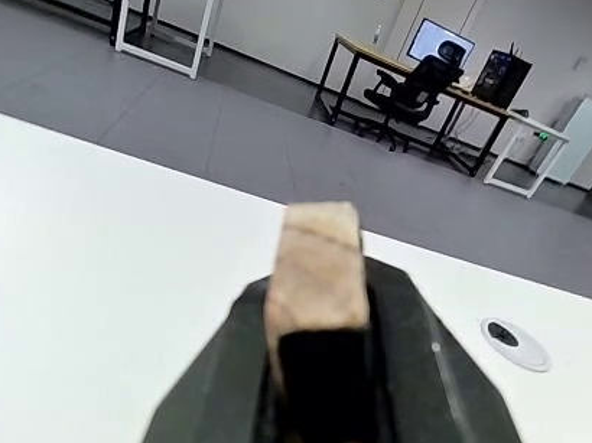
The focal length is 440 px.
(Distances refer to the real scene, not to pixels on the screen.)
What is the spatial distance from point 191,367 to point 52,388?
17.3 centimetres

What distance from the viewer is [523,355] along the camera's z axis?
1.211 feet

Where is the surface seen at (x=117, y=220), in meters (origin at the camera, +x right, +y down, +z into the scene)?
(-0.133, -0.001, 0.329)

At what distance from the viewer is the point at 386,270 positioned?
3.12 inches

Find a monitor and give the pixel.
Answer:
(442, 36)

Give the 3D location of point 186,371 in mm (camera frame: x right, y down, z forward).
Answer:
(-16, 22, 64)

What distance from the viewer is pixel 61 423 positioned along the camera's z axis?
184 millimetres

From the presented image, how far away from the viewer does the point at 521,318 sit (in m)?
0.42

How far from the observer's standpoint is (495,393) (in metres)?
0.06

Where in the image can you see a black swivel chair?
(418,85)

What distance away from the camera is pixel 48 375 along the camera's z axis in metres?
0.20

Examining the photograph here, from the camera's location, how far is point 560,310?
18.37 inches

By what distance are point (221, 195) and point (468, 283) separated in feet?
0.88

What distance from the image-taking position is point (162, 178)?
0.40 meters
